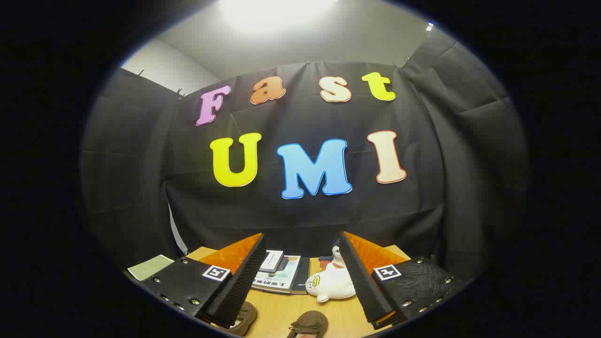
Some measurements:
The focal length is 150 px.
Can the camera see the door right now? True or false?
false
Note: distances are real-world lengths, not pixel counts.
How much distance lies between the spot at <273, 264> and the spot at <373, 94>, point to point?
1.118 m
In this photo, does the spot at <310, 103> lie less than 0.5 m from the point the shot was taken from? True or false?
false
